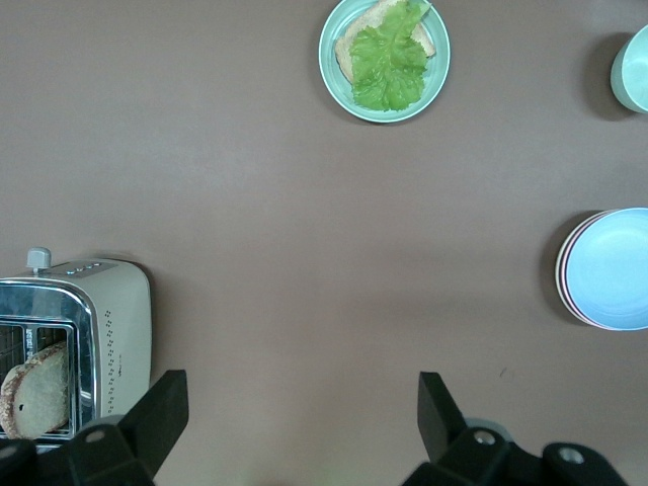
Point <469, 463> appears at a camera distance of 9.6 cm.
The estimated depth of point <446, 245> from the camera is 65.1 cm.
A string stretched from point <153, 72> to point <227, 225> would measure 26.0 cm.
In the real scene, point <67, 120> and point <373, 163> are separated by 48.4 cm, point to point.
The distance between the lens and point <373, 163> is 63.0 cm.
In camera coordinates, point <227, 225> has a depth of 63.5 cm.
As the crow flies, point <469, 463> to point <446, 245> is 58.1 cm.
